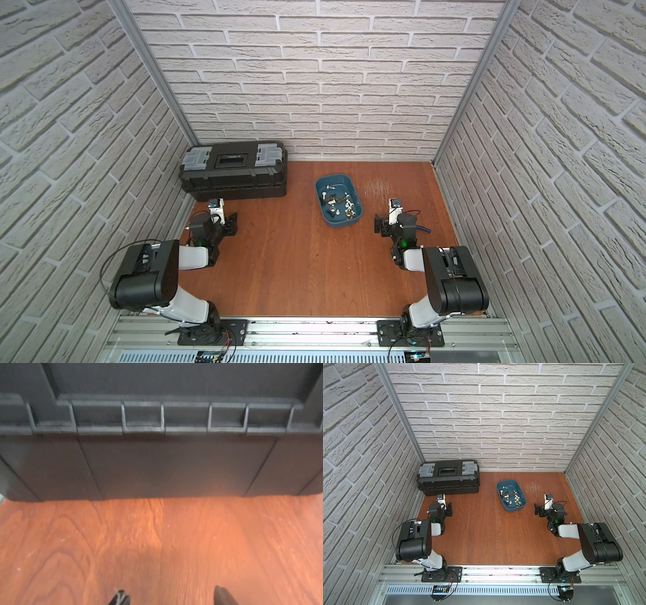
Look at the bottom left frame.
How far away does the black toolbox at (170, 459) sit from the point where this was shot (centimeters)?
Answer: roughly 15.3 cm
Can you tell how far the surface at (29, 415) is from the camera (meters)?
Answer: roughly 0.118 m
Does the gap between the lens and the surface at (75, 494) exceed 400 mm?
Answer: no
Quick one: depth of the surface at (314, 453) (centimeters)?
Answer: roughly 14.8 cm
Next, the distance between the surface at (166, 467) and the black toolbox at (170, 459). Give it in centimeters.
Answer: roughly 1.0 cm
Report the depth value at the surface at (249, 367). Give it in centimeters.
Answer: roughly 10.4 cm
